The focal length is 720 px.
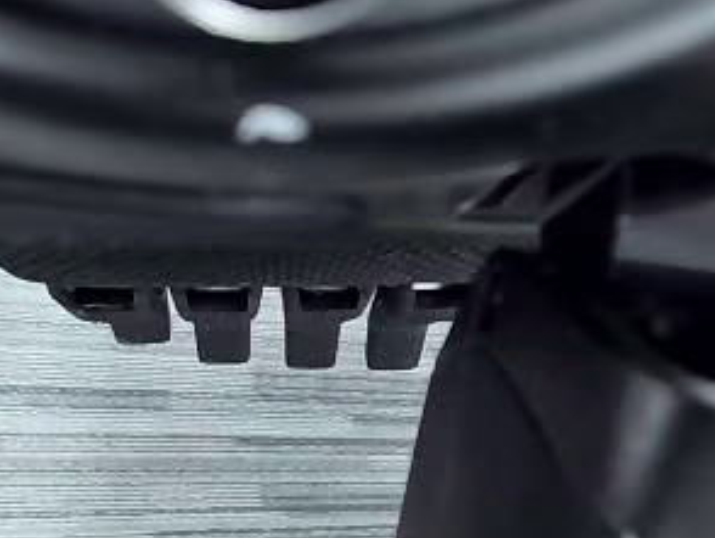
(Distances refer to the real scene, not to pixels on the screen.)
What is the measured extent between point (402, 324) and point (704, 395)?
0.083m

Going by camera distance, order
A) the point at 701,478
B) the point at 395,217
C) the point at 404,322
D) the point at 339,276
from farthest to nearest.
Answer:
the point at 404,322 → the point at 339,276 → the point at 395,217 → the point at 701,478

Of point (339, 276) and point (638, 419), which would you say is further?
point (339, 276)

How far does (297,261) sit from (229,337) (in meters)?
0.059

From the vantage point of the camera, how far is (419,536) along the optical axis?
64mm

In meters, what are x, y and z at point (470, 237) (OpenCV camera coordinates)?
(0.012, -0.003, 0.079)

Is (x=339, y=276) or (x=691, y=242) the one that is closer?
(x=691, y=242)

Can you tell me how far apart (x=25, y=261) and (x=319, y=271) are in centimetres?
3.6

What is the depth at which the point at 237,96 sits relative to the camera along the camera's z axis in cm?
5.6

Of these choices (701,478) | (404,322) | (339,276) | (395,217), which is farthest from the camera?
(404,322)

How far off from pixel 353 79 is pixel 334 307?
76mm

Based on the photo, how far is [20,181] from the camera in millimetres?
61

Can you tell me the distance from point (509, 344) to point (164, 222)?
34 millimetres

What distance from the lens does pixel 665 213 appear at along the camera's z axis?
0.192ft

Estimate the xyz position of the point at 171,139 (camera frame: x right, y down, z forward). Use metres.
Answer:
(-0.014, -0.010, 0.057)

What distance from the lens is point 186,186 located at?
6.2cm

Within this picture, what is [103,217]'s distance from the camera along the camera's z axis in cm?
6.9

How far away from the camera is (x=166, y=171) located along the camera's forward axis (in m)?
0.060

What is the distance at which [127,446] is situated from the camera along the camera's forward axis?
0.576 meters

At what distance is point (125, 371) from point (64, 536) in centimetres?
14.3

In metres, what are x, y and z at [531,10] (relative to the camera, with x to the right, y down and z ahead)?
(0.011, -0.016, 0.052)

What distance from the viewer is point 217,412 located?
0.620 metres
